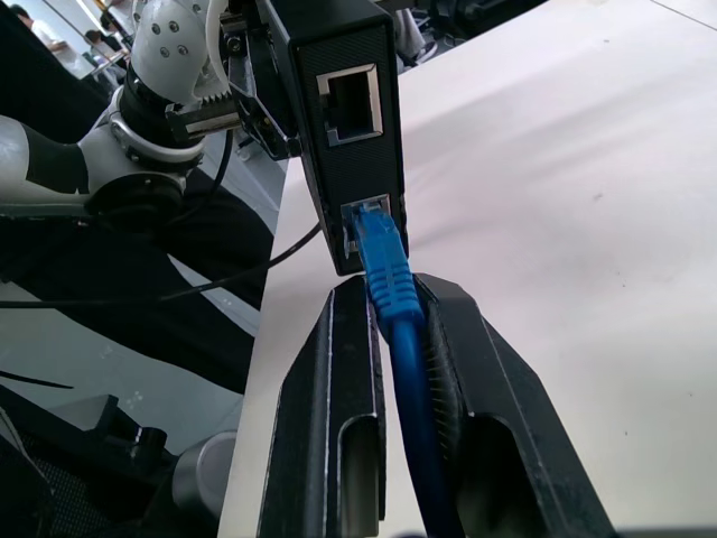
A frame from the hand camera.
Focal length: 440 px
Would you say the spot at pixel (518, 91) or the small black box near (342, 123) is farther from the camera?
That would be the spot at pixel (518, 91).

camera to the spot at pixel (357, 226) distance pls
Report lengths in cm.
I'd say 10.2 cm.

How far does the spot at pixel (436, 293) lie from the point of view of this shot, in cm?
Close to 8.3 cm.

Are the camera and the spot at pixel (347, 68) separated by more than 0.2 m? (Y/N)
N.

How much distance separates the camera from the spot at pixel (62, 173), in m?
0.272 m or so.

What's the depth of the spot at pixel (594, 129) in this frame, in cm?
Its depth is about 28.9 cm.

